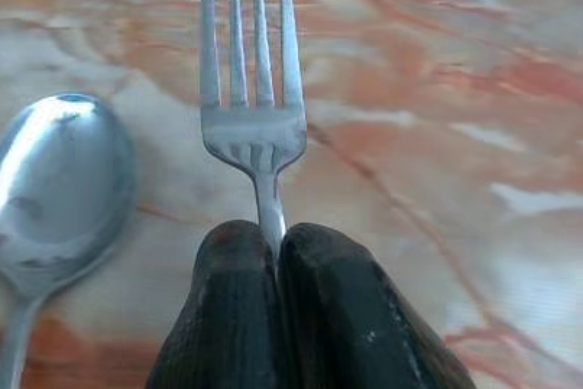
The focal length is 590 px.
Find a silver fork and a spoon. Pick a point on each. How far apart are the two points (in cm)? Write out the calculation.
Silver fork: at (258, 138), depth ≈ 13.6 cm
Spoon: at (58, 187), depth ≈ 14.2 cm
Gap across the image ≈ 4.9 cm
Depth gap = 14.2 - 13.6 = 0.6 cm
Distance = √(gap across the image² + depth gap²) = √(4.9² + 0.6²) = 4.9 cm
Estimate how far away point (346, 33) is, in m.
0.224
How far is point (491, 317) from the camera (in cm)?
13.6
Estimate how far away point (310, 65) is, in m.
0.208
